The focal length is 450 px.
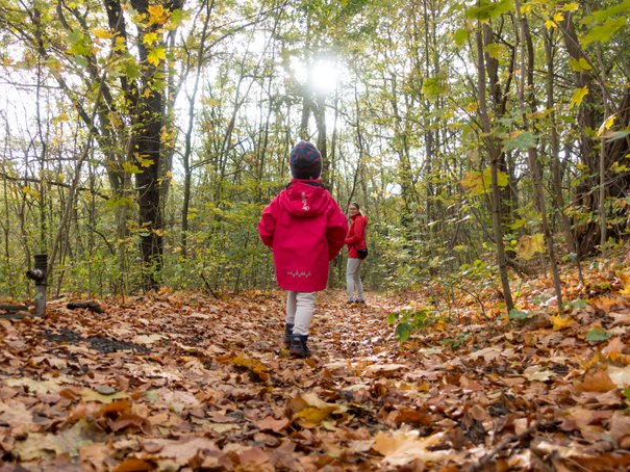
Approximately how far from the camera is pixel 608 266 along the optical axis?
5387 mm

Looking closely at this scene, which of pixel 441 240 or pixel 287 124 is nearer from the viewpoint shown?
pixel 441 240

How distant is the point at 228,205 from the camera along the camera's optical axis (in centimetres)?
848

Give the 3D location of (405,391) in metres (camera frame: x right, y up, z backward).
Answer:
(0.53, -0.92, -2.65)

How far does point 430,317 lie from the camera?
4740mm

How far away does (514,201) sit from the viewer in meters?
9.07

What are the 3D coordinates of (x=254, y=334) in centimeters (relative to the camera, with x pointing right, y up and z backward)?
(-70, -114, -522)

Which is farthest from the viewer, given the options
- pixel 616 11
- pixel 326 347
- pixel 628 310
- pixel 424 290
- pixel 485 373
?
pixel 424 290

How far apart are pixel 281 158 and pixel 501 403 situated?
1650 cm

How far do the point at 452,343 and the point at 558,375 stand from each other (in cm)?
132

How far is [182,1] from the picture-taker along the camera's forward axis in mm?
8958

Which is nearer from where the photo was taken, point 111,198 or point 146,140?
point 111,198

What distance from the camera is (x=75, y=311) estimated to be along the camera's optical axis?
4.50 m

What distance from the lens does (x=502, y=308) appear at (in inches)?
181

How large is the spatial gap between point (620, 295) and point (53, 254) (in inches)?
217

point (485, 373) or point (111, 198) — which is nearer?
point (485, 373)

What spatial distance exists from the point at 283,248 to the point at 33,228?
6.70 metres

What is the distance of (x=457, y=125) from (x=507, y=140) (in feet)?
2.05

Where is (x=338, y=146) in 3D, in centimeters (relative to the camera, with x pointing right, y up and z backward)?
(147, 552, -2753)

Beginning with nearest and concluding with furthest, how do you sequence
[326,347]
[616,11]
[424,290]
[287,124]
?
[616,11], [326,347], [424,290], [287,124]

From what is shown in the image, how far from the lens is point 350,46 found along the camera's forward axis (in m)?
16.8

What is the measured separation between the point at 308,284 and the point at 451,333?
1444mm

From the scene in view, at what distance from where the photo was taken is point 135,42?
20.5 ft
